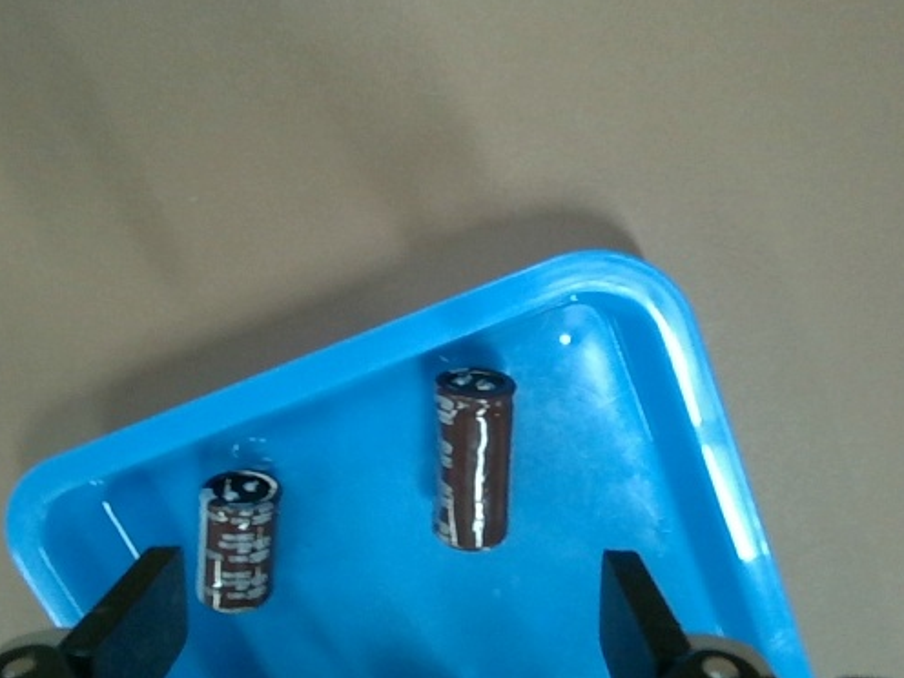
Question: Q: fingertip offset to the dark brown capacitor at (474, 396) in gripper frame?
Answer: right by 23 mm, up by 30 mm and forward by 80 mm

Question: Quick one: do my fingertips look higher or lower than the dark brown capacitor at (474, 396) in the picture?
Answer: lower

